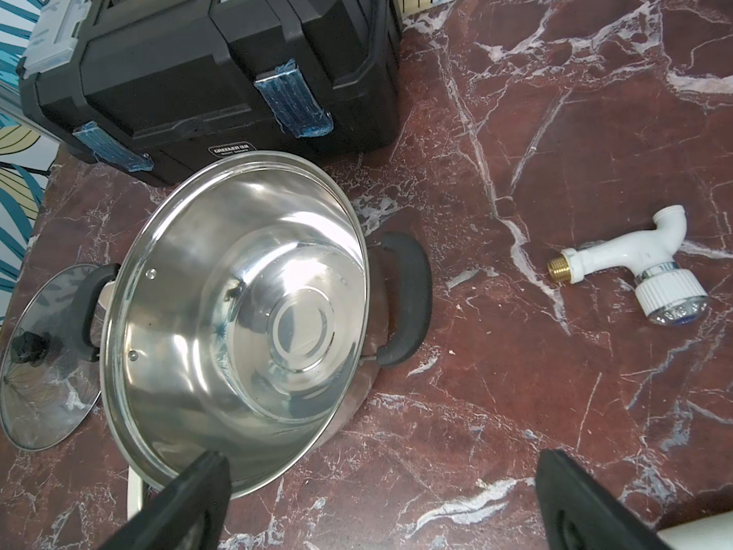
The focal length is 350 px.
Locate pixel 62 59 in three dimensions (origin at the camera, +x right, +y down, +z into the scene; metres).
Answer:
(-0.312, -0.208, 0.367)

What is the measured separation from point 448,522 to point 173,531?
27.5 centimetres

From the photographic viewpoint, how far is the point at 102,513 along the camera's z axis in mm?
422

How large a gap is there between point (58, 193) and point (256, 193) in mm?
550

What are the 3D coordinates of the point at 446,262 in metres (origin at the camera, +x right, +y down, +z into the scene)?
(0.080, -0.012, 0.347)

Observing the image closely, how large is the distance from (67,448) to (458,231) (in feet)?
1.828

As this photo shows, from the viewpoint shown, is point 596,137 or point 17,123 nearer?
point 596,137

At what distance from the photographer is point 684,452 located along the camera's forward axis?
9.60 inches

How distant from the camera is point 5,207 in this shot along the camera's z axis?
2.181ft

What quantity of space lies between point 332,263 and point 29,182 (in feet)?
2.333

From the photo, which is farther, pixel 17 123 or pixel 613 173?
pixel 17 123

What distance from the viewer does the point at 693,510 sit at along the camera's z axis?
234 millimetres

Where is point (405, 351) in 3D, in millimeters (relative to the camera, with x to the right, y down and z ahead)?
(24, 43, 215)

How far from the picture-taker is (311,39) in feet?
0.904

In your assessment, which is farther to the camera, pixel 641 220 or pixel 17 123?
pixel 17 123

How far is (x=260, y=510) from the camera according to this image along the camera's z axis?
1.154 ft

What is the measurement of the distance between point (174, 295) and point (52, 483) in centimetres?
31.7

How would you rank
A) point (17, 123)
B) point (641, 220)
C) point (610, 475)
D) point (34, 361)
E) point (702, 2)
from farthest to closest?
point (17, 123) → point (34, 361) → point (702, 2) → point (641, 220) → point (610, 475)

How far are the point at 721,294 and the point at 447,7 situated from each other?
0.409 metres

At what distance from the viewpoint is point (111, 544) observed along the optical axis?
0.228 ft

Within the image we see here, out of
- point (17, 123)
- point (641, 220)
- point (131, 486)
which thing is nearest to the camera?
point (641, 220)

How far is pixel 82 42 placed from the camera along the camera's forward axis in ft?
1.176

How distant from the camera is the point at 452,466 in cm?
29.8
